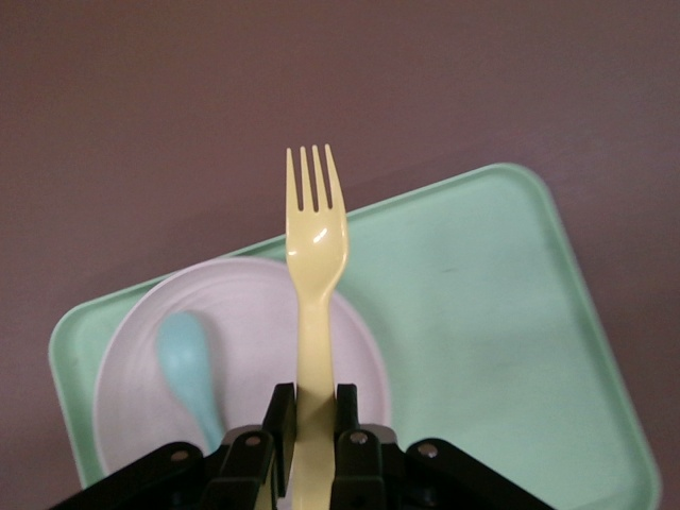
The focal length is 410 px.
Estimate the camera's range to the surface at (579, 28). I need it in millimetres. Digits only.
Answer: 309
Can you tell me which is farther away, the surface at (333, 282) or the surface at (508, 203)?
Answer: surface at (508, 203)
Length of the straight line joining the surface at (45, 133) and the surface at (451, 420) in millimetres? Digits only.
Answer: 373
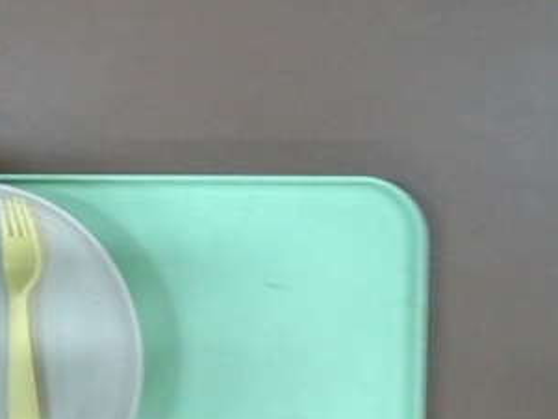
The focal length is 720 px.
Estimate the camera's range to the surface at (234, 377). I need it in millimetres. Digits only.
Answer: 409
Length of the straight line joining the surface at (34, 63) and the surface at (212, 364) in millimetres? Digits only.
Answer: 206
